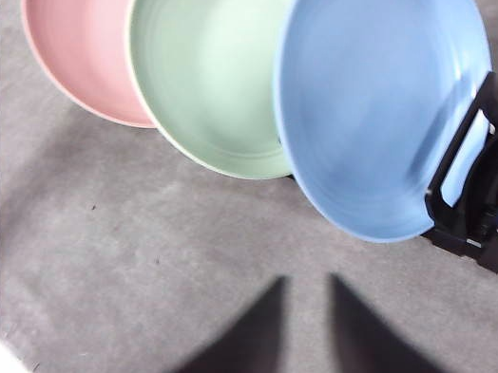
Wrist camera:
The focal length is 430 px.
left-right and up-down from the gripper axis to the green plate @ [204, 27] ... Left: 8.3 centimetres, up: 6.5 centimetres
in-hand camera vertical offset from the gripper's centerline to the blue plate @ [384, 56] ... Up: 4.8 centimetres
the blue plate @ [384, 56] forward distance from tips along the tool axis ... 20.9 centimetres
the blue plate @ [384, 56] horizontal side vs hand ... Right
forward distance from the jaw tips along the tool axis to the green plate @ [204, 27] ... 26.9 centimetres
